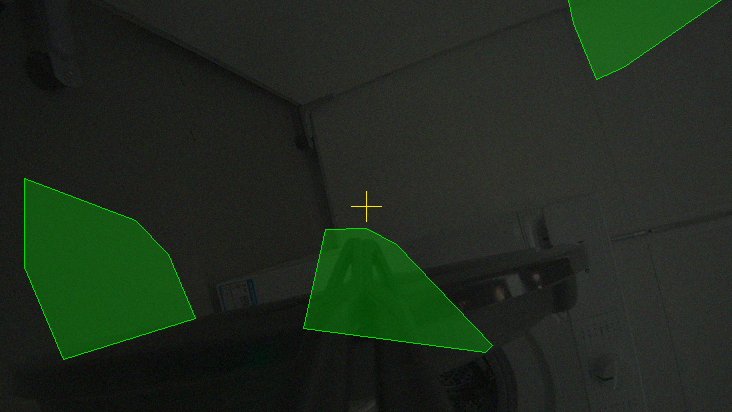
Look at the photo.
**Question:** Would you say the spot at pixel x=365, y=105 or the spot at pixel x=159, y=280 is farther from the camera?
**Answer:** The spot at pixel x=365, y=105.

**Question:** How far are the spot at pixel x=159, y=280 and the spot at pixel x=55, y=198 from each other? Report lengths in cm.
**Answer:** They're about 22.6 centimeters apart.

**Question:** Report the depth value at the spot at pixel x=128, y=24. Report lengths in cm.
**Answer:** 66.2 centimeters, roughly.

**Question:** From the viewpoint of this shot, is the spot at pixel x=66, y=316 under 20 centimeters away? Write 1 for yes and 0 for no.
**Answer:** 0

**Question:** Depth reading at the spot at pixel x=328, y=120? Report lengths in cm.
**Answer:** 110.9 centimeters, roughly.

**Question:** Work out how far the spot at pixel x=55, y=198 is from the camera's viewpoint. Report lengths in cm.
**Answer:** About 44.5 centimeters from the camera.

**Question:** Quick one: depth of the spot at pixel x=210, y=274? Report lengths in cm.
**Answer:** The camera is 68.9 centimeters from the spot at pixel x=210, y=274.

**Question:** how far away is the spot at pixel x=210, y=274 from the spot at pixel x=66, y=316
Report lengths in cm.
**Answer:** About 28.9 centimeters.

